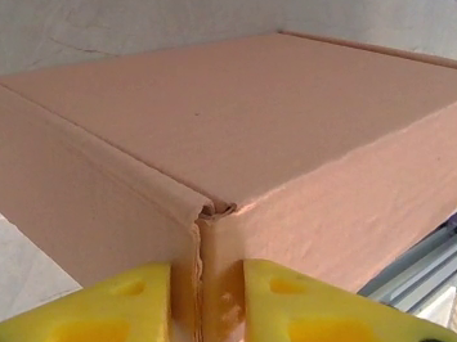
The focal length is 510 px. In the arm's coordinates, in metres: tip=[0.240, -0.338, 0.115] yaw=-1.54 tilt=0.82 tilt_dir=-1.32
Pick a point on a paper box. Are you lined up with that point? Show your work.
Paper box: at (248, 161)
Where the gripper would land if it went straight down: (111, 232)
Gap right in the picture ~ 0.019 m
Gap up in the picture ~ 0.017 m
Picture right, in the arm's axes = (cos(yaw), sin(yaw)) = (cos(-1.54), sin(-1.54)) = (0.031, -1.000)
Picture up, in the arm's axes = (-sin(yaw), cos(yaw)) = (1.000, 0.031)
Move = gap right * picture right + gap up * picture up = 0.019 * (0.031, -1.000) + 0.017 * (1.000, 0.031) = (0.018, -0.018) m
Goal = tip + move = (0.240, -0.338) + (0.018, -0.018) = (0.258, -0.356) m
Length of the move = sqrt(0.018**2 + (-0.018)**2) = 0.025 m
Lined up (within 0.02 m)? 0.025 >= 0.02, so no
